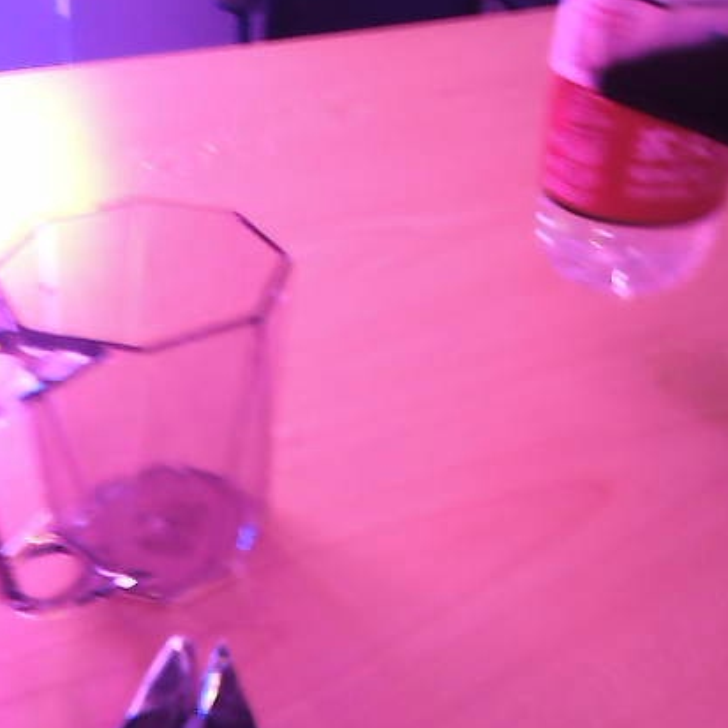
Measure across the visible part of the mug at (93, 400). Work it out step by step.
Physical size ≈ 12.0 cm
Edge pixels: (73, 603), (114, 203)
Apparent size = √((114 - 73)² + (603 - 203)²) = 402 px
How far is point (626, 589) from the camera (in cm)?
26.1
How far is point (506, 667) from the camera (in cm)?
23.7
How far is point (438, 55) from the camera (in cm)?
74.8
